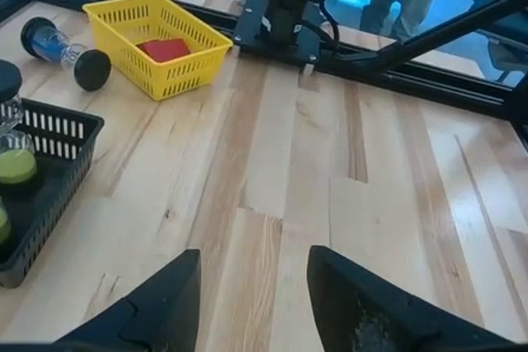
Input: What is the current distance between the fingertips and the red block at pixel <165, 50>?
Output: 41.7cm.
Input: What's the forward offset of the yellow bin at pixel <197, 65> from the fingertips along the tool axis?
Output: 36.5cm.
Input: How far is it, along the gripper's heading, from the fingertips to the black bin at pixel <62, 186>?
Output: 18.0cm.
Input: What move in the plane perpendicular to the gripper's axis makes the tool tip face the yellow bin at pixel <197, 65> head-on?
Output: Left 4.2cm and up 4.6cm.
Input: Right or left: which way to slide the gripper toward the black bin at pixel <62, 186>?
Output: Left.
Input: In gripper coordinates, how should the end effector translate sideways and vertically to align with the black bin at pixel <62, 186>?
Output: Left 13.4cm and down 3.8cm.
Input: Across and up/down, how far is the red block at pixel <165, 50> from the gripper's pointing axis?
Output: Left 8.4cm and up 6.3cm.
